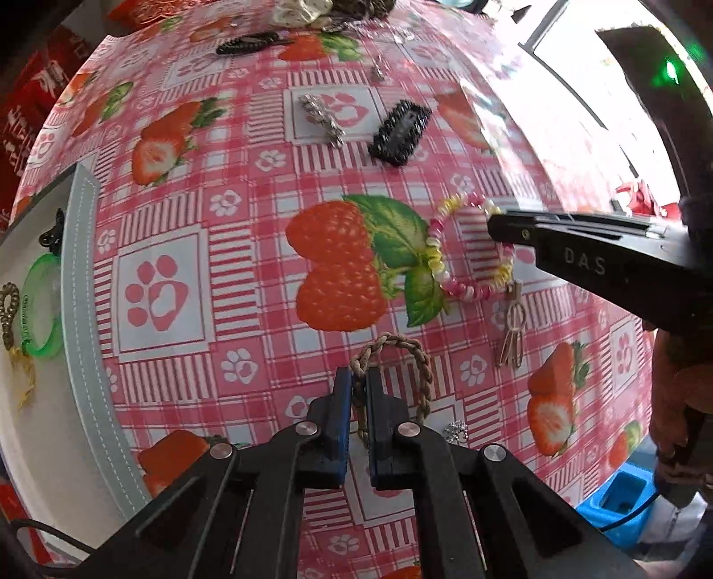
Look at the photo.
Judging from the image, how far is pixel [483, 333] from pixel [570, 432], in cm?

Approximately 12.6 cm.

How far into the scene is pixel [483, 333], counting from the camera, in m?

Approximately 0.154 m.

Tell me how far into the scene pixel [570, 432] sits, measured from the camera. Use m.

Approximately 0.154 m.

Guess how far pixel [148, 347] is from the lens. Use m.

Approximately 0.122 m.

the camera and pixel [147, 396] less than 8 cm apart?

No.

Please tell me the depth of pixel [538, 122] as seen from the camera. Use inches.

Approximately 8.4 in.

